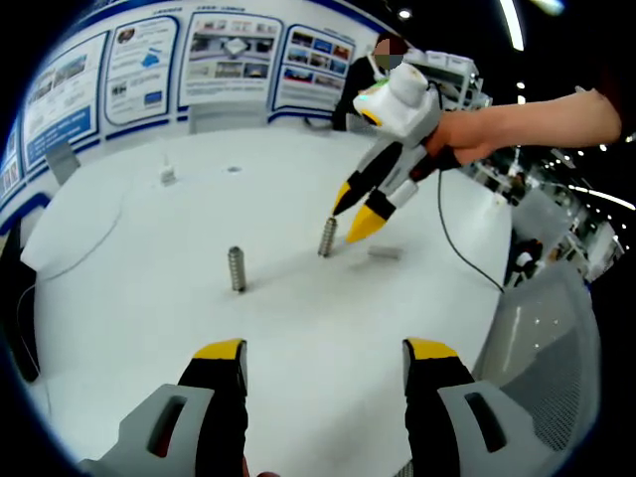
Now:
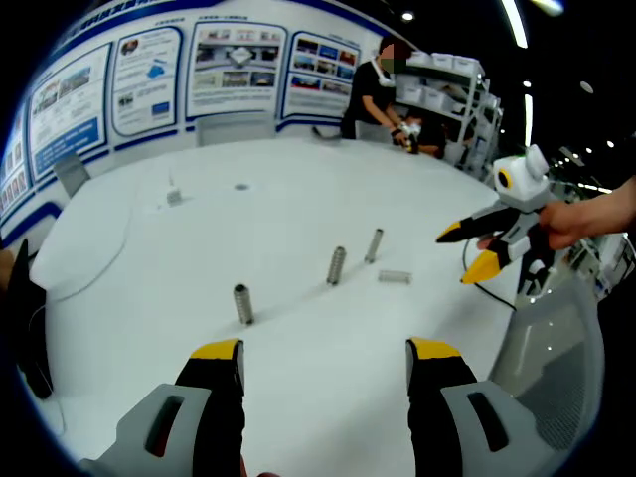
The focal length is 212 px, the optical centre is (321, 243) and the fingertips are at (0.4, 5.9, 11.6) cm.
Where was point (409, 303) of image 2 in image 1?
[400, 280]
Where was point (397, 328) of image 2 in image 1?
[389, 308]
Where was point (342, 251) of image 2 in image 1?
[333, 222]
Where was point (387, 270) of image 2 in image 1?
[376, 245]
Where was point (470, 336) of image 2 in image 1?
[459, 315]
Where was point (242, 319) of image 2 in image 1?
[235, 286]
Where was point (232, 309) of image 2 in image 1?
[225, 275]
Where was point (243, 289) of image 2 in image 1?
[238, 252]
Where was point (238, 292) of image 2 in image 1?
[232, 255]
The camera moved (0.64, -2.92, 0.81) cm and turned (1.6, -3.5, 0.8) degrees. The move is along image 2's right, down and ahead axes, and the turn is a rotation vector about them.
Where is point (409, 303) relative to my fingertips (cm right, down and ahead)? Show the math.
In image 1: (400, 280)
Lens distortion: too large to triangulate
Depth: about 26.8 cm
Right of the camera: about 12.3 cm
Down from the camera: about 8.3 cm
From the fingertips = (right, down, depth) - fingertips = (12.3, 8.3, 26.8) - (0.4, 5.9, 11.6) = (11.9, 2.4, 15.2) cm
If I closed now, would that point be between the fingertips? no
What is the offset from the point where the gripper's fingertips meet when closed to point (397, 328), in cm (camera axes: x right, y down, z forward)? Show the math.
In image 1: (389, 308)
Lens distortion: too large to triangulate
Depth: about 23.3 cm
Right of the camera: about 9.4 cm
Down from the camera: about 10.4 cm
From the fingertips = (right, down, depth) - fingertips = (9.4, 10.4, 23.3) - (0.4, 5.9, 11.6) = (9.0, 4.5, 11.7) cm
If I closed now, would that point be between the fingertips? no
